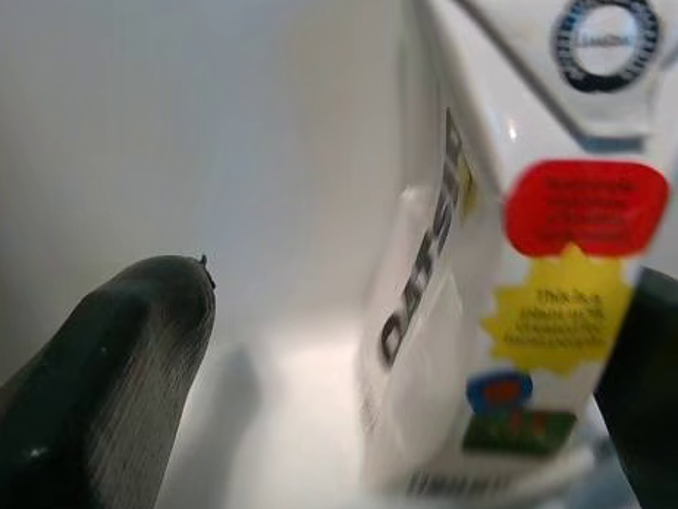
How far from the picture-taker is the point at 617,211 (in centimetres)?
6.8

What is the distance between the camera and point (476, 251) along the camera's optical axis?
0.243ft

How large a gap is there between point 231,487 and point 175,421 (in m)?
0.036

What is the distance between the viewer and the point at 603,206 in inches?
2.66

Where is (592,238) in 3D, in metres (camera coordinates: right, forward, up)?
(0.029, 0.068, 0.002)

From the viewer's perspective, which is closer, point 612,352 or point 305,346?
point 612,352

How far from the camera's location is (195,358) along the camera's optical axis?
90mm

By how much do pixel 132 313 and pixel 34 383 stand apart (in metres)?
0.013

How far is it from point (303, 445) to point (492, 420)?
1.88 inches

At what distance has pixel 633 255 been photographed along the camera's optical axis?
0.069m

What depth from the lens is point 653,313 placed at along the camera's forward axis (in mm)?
76

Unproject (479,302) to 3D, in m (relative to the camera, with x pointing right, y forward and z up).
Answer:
(0.017, 0.073, -0.006)

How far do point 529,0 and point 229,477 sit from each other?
98mm

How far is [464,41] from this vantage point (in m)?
0.067

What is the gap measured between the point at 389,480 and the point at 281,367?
0.108ft

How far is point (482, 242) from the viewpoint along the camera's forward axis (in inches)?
2.87

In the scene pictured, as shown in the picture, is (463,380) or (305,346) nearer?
(463,380)

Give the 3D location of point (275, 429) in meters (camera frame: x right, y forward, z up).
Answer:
(-0.013, 0.119, -0.034)

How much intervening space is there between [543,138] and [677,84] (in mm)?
17

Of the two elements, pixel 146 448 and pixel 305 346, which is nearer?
pixel 146 448

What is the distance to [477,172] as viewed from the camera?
2.80 inches
